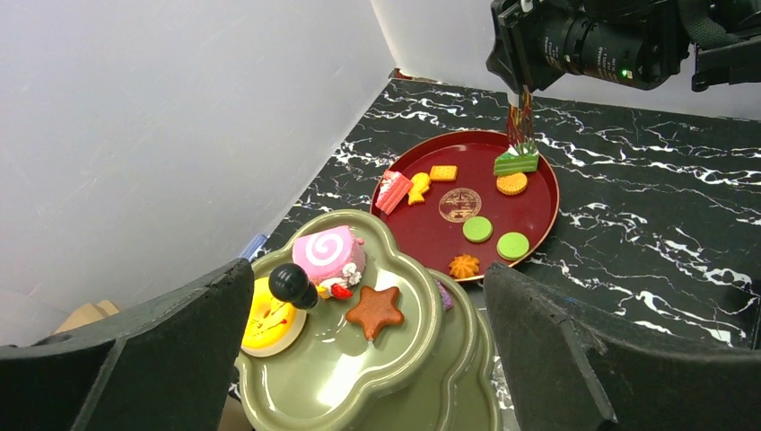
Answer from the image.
To place the dark-red plate at column 424, row 224 at the black knob, the robot would have to move it horizontally to the left in the image.
Considering only the image's vertical axis, the way the dark-red plate at column 424, row 224 lies from the yellow donut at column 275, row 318 is up.
toward the yellow donut, the camera-relative depth direction for the dark-red plate at column 424, row 224: closer
